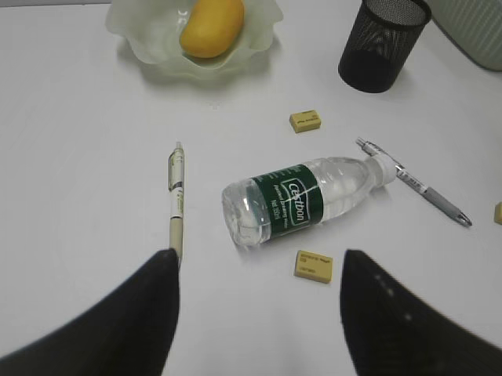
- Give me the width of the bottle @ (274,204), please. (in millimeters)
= 55
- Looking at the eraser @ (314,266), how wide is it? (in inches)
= 1
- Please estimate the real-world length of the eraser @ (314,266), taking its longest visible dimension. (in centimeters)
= 3
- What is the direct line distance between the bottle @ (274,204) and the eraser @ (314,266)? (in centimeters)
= 7
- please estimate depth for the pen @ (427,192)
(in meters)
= 0.41
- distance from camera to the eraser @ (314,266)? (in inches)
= 14
